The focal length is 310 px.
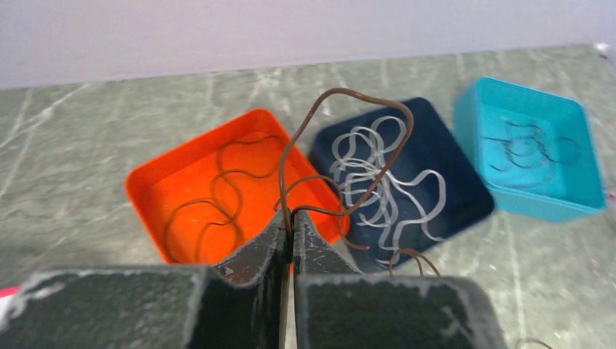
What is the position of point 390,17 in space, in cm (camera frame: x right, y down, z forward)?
(12.1, -23.1, 45.1)

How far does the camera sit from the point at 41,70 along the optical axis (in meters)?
0.392

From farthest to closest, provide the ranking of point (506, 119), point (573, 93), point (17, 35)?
point (573, 93), point (506, 119), point (17, 35)

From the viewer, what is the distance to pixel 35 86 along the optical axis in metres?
0.409

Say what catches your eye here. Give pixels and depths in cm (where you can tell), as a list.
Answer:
- navy tray (450, 203): 43.4 cm
- brownish-red cable (338, 90)
- orange tray (144, 182): 36.0 cm
- teal tray (552, 207): 41.8 cm

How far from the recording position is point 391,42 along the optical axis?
19.64 inches

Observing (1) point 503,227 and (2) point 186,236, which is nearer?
(2) point 186,236

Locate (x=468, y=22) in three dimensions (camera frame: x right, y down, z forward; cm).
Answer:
(25.8, -24.7, 49.7)

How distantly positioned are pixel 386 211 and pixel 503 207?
0.582ft

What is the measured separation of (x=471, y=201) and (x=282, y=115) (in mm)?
285

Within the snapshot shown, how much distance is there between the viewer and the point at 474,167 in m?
0.413

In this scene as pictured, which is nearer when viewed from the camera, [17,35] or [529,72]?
[17,35]

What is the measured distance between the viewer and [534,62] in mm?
584

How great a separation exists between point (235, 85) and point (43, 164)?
257 millimetres

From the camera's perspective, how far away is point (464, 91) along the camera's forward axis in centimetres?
48.2

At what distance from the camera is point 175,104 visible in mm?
431

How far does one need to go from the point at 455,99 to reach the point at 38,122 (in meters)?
0.600

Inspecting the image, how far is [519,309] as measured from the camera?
1.305 ft
